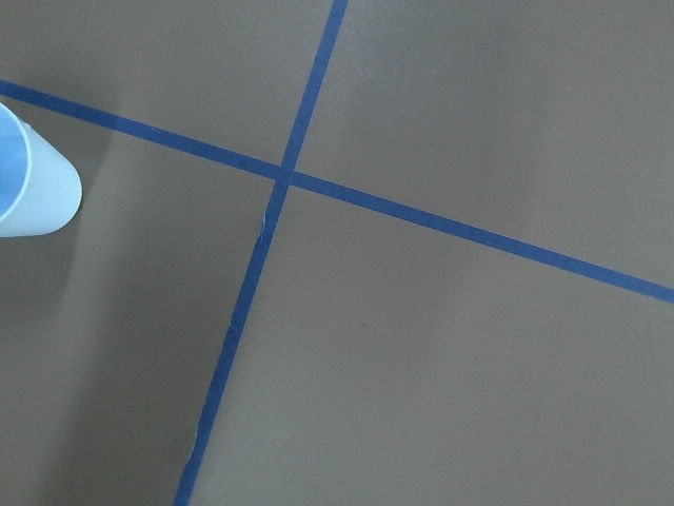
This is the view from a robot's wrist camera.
[request] Please report the distance between the lens and the surface at (357,426).
[reply] 33.6 centimetres
[request] Compute the depth of the surface at (403,485) in camera coordinates.
[reply] 33.7 centimetres
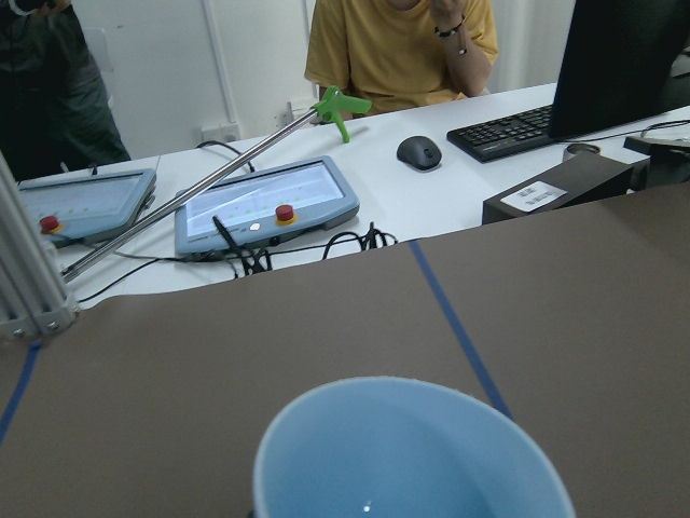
[request] Please report the distance between the lens and the surface at (632,360).
[reply] 41.8 centimetres
[request] Compute the depth of the surface at (487,296) in camera coordinates.
[reply] 52.2 centimetres
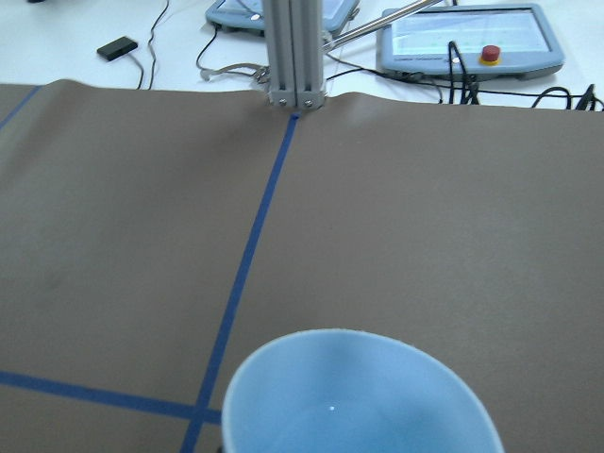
[request] Please report the distance between the lens and the surface at (377,286).
[reply] 39.3 centimetres
[request] Compute the depth of the surface at (134,397) in camera coordinates.
[reply] 34.1 centimetres
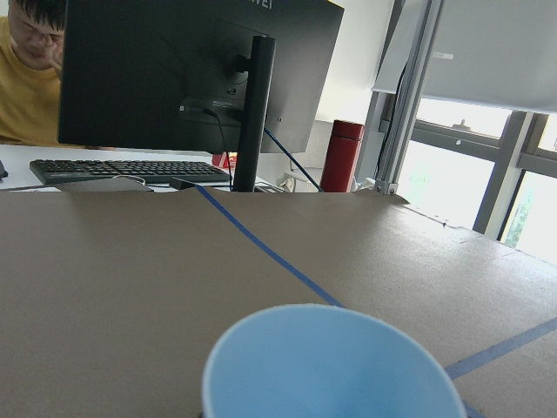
[request] Please report the distance between the lens and the surface at (506,102).
[reply] 177.3 centimetres
[request] Compute the depth of the surface at (184,248) in camera coordinates.
[reply] 39.8 centimetres
